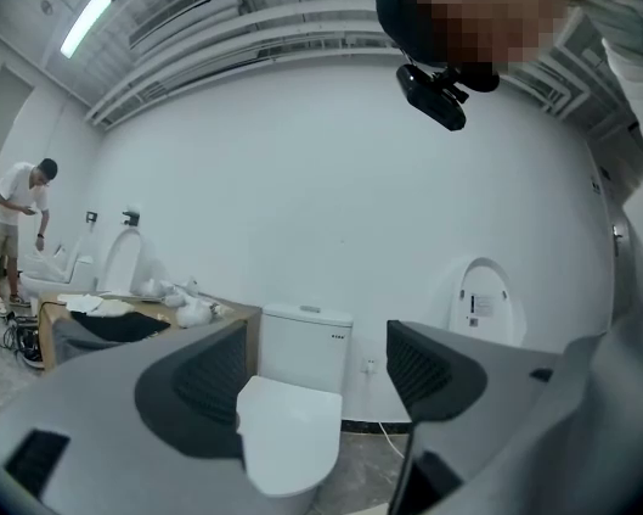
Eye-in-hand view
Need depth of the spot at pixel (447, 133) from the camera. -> Approximately 860 mm.
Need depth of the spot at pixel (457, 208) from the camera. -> Approximately 835 mm.
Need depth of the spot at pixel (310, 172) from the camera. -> Approximately 940 mm.
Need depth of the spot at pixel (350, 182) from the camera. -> Approximately 910 mm.
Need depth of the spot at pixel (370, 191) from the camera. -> Approximately 895 mm.
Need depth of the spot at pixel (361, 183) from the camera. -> Approximately 903 mm.
